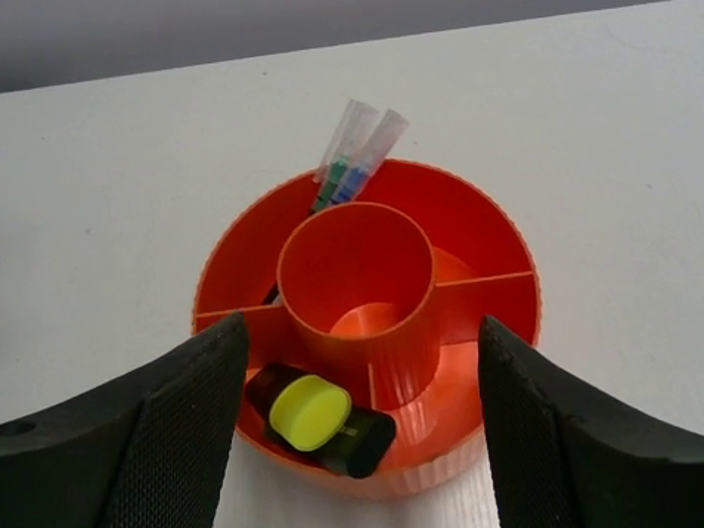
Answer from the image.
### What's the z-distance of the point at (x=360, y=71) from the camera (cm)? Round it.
I'd say 45 centimeters.

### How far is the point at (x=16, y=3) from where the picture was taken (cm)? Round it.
I'd say 47 centimeters.

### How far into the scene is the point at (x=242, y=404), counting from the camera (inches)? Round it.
Around 10 inches.

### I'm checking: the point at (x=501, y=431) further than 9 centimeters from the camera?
Yep

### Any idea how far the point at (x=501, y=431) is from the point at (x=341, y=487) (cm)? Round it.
Somewhere around 13 centimeters.

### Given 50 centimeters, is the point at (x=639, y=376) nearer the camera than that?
Yep

